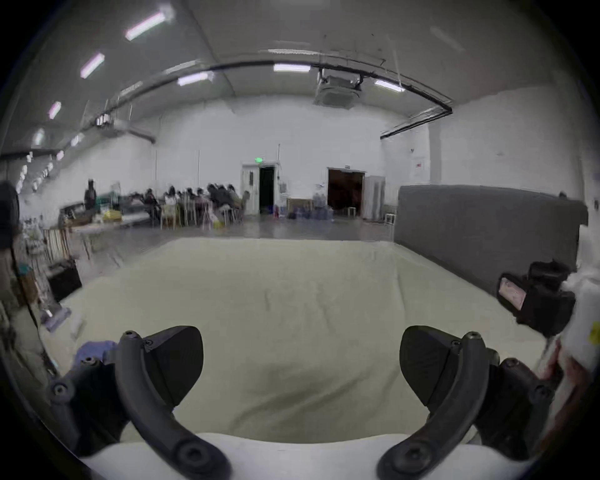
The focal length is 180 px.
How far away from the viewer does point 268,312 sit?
1.756 feet

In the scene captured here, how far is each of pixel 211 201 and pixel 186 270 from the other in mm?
4230

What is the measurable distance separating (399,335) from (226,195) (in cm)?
512.1

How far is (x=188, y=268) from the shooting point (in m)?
0.800

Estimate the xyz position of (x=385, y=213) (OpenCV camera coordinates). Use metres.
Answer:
(3.357, -1.072, 6.440)

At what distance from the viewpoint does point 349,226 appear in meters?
5.574

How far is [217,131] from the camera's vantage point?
599.4cm

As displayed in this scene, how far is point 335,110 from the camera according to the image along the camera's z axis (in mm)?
6131

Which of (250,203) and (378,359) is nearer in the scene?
(378,359)

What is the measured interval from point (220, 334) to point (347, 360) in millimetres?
338

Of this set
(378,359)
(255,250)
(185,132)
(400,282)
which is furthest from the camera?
(185,132)

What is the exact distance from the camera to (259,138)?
627.4cm

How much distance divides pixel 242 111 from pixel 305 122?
2661mm

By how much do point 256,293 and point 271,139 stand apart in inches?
282.05

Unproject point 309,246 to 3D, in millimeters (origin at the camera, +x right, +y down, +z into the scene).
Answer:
(67, 40, 1292)

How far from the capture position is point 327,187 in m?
7.011

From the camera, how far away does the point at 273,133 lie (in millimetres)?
6263

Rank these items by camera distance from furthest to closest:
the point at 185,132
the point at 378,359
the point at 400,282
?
the point at 185,132 > the point at 400,282 > the point at 378,359

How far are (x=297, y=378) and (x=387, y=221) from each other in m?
6.961

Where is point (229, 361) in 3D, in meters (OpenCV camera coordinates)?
(-0.165, 0.282, 0.332)

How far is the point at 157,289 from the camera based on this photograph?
1.895 ft

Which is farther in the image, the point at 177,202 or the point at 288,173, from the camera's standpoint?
the point at 288,173

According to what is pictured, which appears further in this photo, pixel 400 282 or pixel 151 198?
pixel 151 198
